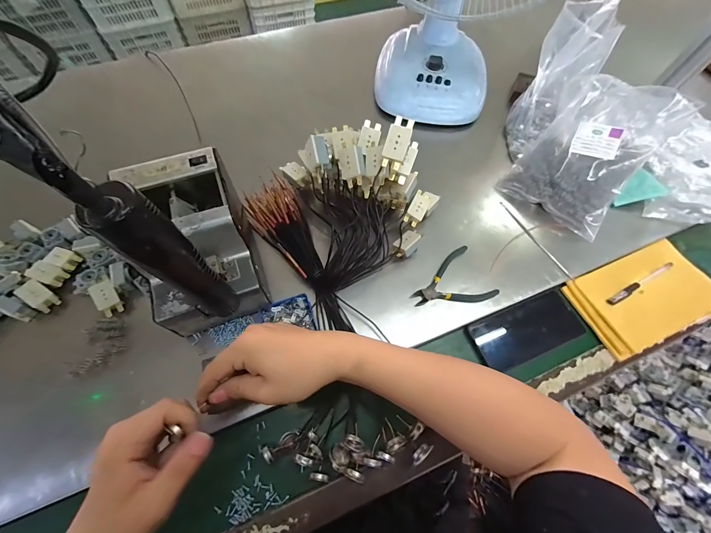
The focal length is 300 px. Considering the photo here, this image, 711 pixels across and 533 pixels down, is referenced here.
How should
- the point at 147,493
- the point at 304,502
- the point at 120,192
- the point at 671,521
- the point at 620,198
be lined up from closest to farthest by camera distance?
the point at 120,192
the point at 147,493
the point at 304,502
the point at 620,198
the point at 671,521

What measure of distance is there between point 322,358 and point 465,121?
0.56 metres

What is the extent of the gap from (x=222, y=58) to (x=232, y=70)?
1.11 inches

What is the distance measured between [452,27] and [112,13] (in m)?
1.89

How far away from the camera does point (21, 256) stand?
0.44 m

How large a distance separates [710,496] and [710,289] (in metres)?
0.55

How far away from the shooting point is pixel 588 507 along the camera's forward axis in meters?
0.22

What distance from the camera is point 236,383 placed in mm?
288

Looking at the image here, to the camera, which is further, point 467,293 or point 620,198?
point 620,198

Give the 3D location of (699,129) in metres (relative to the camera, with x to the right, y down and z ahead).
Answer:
(0.692, -0.277, 0.610)

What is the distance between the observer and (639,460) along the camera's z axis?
73.6 cm

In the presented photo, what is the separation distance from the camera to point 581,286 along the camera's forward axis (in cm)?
48.1

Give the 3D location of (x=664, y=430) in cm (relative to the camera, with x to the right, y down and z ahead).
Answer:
(73.8, 39.2, 72.3)

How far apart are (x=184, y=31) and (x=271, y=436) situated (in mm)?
2209

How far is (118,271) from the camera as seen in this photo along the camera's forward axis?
0.43 m

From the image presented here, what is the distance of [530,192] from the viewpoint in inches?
20.62

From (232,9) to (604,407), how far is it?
2.48 meters

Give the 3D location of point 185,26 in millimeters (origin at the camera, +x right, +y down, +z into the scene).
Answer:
(-945, -1335, 1683)

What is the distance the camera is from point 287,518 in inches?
13.79

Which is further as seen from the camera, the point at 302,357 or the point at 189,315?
the point at 189,315

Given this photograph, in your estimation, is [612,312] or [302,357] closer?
[302,357]

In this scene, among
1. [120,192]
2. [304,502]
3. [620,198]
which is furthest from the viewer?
[620,198]

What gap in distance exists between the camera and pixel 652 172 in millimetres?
572
